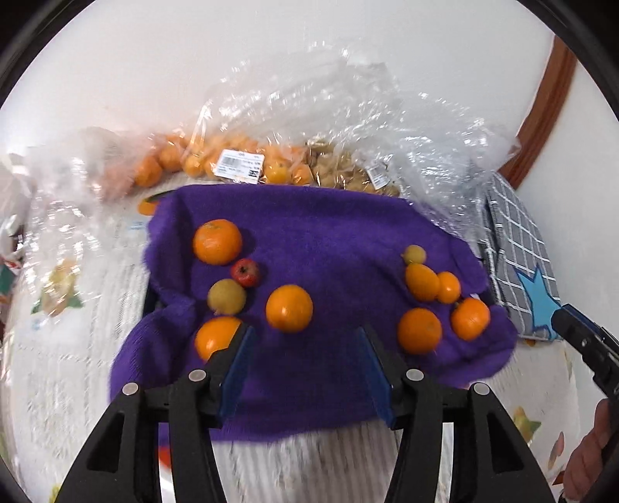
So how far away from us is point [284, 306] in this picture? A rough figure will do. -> 16 centimeters
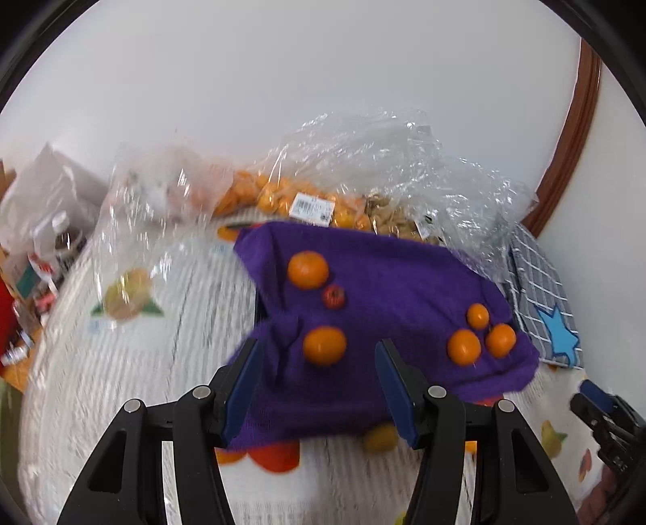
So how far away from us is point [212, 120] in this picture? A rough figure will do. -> 31 centimeters
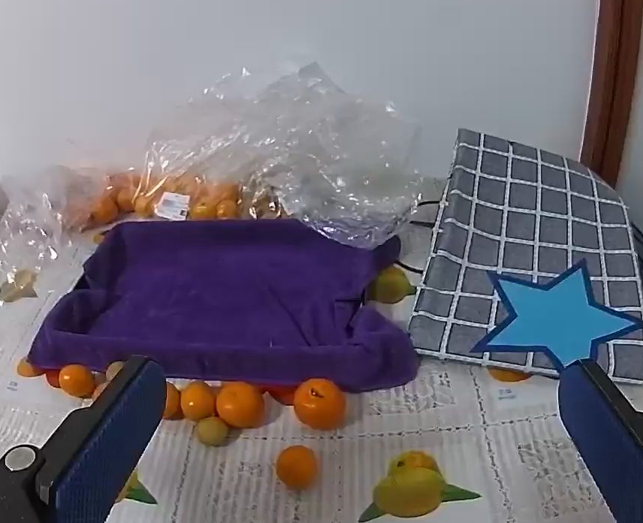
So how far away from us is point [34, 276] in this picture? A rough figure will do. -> 55 centimeters
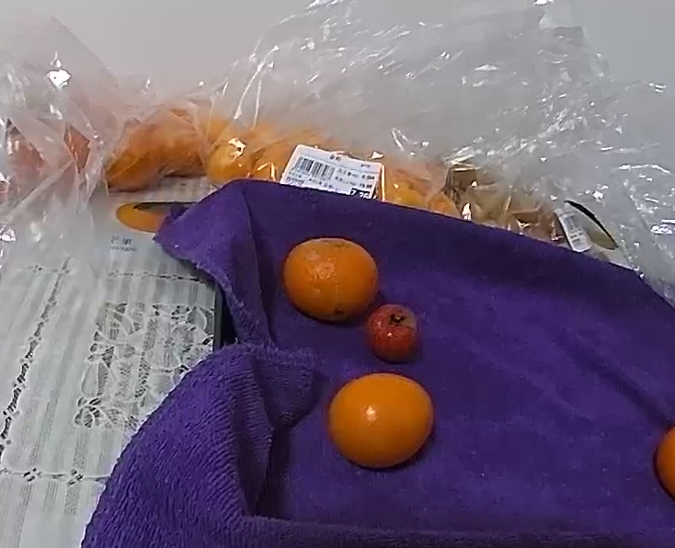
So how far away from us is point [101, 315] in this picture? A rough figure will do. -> 23 centimeters
